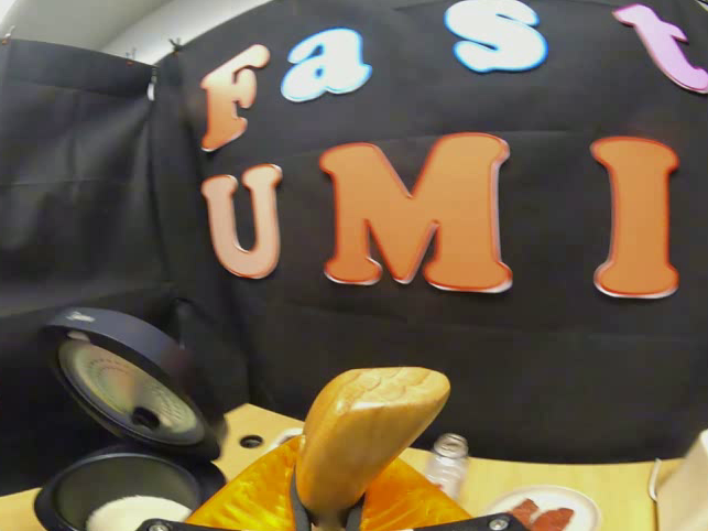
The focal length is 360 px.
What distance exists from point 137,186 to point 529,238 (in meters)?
1.159

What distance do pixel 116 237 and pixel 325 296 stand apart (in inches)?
29.21

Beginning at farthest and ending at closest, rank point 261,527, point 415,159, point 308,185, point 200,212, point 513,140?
point 200,212
point 308,185
point 415,159
point 513,140
point 261,527

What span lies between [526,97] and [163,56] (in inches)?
48.03

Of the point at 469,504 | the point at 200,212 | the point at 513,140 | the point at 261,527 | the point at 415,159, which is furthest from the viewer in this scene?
the point at 200,212

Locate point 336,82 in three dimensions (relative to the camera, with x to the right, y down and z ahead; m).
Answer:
(-0.029, -0.456, 0.680)

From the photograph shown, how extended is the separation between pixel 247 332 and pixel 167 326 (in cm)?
39.8

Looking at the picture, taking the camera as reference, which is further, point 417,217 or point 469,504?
point 417,217

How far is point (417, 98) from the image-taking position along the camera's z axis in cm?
60.5

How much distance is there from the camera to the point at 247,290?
35.01 inches

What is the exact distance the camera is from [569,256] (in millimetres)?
513

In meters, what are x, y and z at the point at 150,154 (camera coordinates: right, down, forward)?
(-0.693, -0.446, 1.023)

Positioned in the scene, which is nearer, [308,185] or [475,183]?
[475,183]

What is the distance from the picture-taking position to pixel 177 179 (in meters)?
0.957

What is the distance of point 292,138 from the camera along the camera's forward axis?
752mm

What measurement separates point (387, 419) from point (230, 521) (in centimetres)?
5.8

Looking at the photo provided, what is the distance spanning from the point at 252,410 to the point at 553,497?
2.405ft

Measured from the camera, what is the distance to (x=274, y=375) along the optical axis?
895 millimetres

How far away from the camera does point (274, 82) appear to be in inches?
29.81

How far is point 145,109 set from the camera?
1037 millimetres

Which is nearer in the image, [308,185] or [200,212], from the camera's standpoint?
[308,185]

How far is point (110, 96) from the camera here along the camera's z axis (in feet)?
2.933

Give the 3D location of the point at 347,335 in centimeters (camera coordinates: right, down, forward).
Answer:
(-1.3, 17.0, 74.5)
